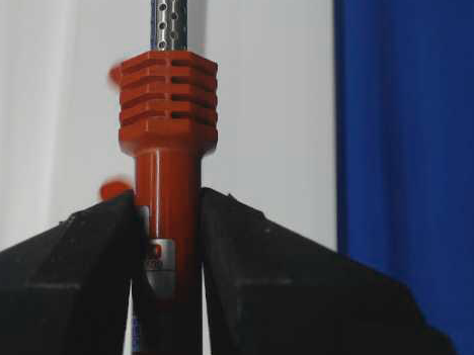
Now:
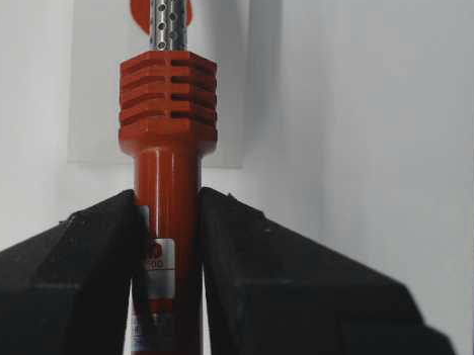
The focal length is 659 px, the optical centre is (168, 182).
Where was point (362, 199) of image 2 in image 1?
hidden
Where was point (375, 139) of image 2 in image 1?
hidden
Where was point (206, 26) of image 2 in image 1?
hidden
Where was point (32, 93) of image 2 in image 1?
hidden
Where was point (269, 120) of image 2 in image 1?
hidden
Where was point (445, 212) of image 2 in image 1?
hidden
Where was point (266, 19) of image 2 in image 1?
hidden
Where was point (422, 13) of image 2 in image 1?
[303, 207]
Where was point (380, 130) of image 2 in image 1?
hidden
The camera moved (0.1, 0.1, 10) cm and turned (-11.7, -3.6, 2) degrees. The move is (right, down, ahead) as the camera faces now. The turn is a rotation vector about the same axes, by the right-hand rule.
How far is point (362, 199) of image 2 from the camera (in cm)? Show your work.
Match in image 1: hidden, so can't triangulate
Depth ≈ 22.9 cm
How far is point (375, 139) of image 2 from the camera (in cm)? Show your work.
Match in image 1: hidden, so can't triangulate
Depth ≈ 23.0 cm
